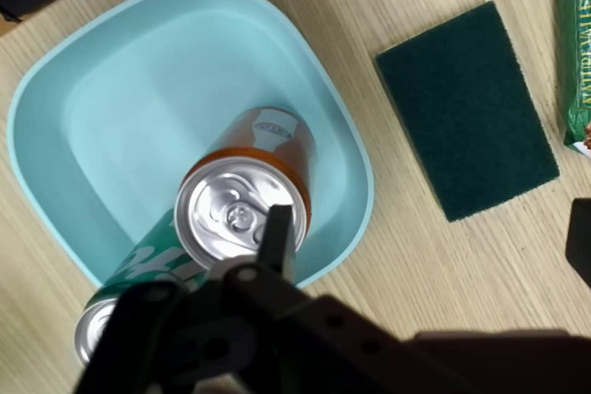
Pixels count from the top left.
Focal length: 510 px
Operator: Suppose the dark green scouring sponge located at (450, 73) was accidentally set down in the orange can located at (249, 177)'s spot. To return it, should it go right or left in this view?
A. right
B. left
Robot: A
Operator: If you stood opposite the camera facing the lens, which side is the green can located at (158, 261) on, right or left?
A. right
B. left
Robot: A
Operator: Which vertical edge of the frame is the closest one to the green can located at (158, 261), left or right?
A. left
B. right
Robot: A
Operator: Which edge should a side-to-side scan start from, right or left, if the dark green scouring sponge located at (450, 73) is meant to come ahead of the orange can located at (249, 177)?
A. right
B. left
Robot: A
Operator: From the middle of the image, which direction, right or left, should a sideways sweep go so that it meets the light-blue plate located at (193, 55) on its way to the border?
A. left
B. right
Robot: A
